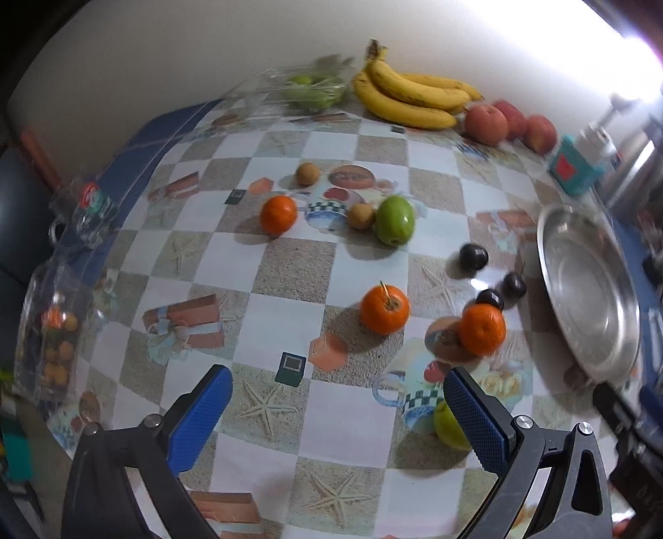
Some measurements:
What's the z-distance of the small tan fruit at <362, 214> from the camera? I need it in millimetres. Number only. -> 221
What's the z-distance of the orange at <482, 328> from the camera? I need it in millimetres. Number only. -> 164
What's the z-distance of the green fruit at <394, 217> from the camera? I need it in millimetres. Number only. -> 203
